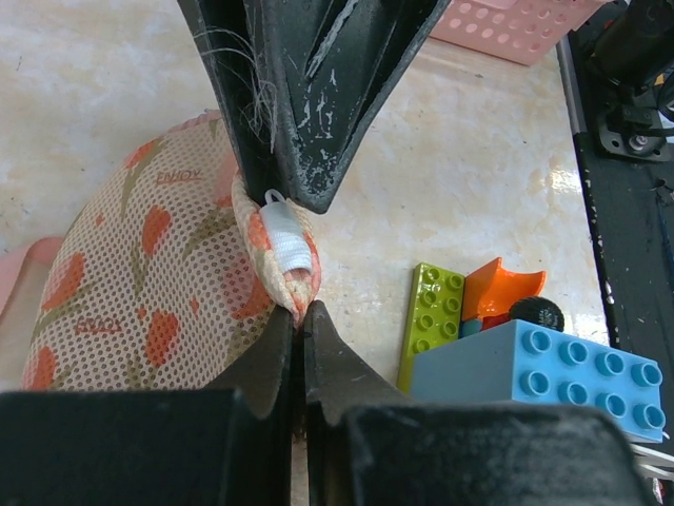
Input: what depth is the spot at (x=447, y=238) at
Output: 13 inches
Input: What distance separates the spot at (x=361, y=57) from the camera?
Output: 5 inches
Input: For the log: distance between the spot at (x=447, y=238) and the spot at (x=170, y=120)?
Output: 8 inches
